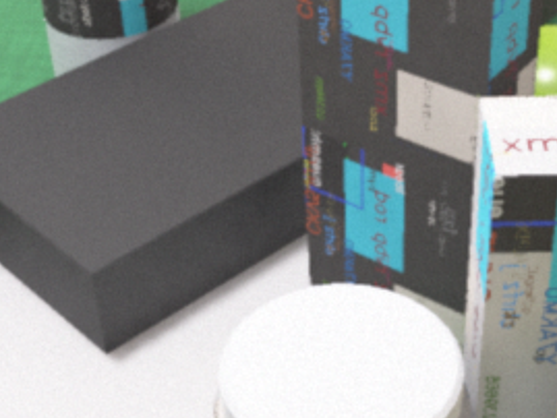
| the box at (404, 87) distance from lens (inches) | 19 |
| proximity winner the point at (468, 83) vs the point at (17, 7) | point at (468, 83) |
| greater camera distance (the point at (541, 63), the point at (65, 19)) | point at (65, 19) |
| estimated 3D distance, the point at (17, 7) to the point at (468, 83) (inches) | 17 |
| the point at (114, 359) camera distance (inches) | 22 |
